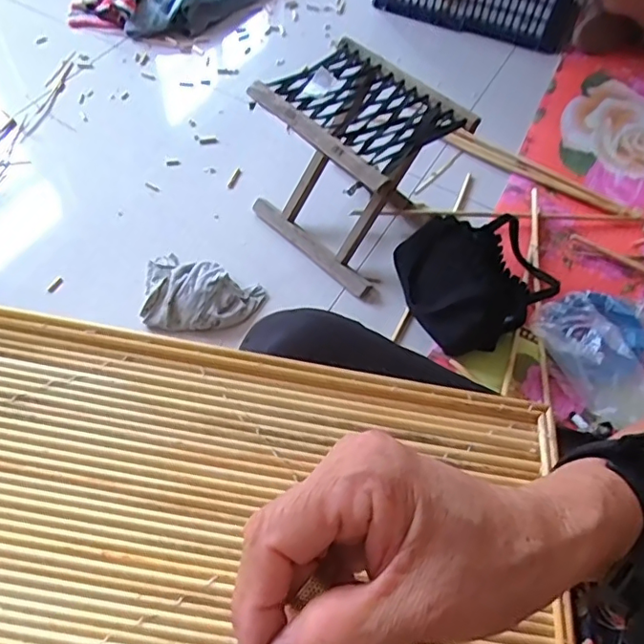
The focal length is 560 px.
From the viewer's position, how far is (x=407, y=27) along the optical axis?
1.397 m

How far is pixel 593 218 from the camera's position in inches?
42.32

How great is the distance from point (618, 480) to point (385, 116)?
2.210ft

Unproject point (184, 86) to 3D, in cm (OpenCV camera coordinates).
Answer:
(-29.6, -50.9, 120.1)

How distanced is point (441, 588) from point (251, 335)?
0.870 ft

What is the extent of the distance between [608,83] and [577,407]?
3.013 ft

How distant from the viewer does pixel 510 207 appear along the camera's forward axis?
1.071m

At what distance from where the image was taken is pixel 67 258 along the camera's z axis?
3.127 ft

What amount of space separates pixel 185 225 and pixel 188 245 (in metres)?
0.044

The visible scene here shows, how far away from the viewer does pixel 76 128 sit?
1.126 m

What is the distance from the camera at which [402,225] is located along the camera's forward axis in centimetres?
103.9

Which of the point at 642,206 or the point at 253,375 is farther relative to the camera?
the point at 642,206

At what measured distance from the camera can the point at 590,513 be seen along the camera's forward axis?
0.722 feet

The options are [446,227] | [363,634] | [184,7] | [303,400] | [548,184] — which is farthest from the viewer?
[184,7]

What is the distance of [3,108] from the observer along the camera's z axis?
113.1cm

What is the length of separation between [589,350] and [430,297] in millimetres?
246

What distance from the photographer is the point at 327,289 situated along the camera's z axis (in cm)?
95.0

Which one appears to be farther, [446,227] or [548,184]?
[548,184]

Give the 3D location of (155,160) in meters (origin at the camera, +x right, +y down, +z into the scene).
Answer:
(-0.329, -0.320, 1.096)

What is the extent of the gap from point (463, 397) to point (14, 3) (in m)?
1.521

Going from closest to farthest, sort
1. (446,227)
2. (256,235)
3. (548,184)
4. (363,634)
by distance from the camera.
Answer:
1. (363,634)
2. (446,227)
3. (256,235)
4. (548,184)

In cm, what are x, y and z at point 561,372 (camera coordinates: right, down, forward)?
(37.1, 7.8, 86.2)

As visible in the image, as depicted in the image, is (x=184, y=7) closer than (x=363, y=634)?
No
